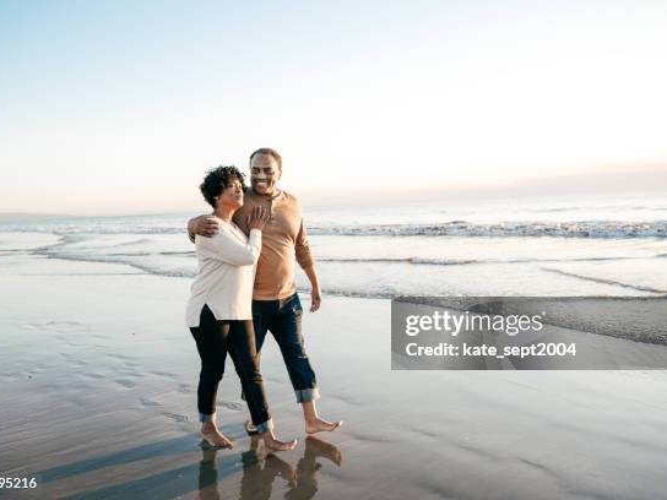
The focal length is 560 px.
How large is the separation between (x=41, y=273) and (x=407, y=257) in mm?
9830

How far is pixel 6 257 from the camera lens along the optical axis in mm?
19303

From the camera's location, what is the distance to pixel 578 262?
1394cm

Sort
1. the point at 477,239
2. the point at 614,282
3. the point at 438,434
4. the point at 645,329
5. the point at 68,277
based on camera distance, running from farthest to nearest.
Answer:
the point at 477,239
the point at 68,277
the point at 614,282
the point at 645,329
the point at 438,434

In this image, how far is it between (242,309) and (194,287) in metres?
0.35

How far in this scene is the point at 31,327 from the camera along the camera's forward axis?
7.58m

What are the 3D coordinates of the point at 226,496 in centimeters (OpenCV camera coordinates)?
(-60, 139, 315)

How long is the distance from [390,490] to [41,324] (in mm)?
6436

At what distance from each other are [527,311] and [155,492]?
621cm

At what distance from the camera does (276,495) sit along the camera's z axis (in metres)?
3.16

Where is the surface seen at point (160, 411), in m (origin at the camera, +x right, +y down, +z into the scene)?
(-1.39, 1.29, 4.49)

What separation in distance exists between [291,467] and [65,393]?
2.50 metres

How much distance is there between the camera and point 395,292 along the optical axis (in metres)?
10.3

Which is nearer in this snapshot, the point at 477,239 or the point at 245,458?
the point at 245,458

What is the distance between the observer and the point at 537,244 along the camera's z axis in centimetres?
2010

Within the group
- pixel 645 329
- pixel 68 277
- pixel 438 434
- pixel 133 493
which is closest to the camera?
pixel 133 493

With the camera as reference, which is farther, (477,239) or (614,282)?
(477,239)

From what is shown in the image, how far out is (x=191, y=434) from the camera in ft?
13.2

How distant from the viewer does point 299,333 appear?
13.5 ft

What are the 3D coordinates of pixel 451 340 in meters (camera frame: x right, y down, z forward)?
(1.42, 1.08, 6.80)

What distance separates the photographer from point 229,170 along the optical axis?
11.8ft

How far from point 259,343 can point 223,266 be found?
0.81 m
